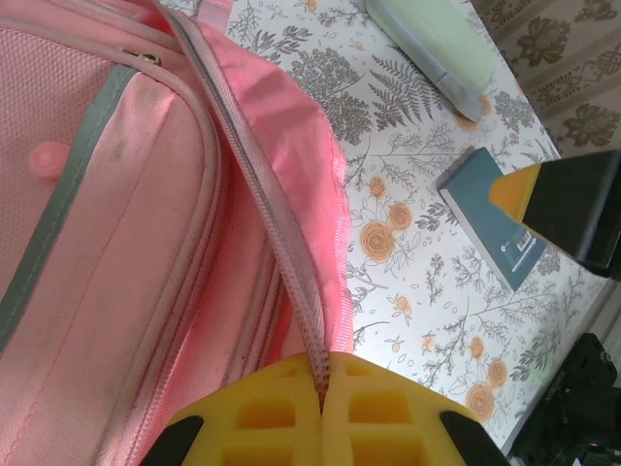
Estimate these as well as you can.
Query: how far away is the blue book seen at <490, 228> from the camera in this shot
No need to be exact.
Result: approximately 43cm
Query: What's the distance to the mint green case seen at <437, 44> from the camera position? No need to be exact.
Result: approximately 41cm
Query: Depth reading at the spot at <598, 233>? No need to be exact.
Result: approximately 20cm
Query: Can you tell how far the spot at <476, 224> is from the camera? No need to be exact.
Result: approximately 42cm
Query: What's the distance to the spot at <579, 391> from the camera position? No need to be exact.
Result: approximately 42cm
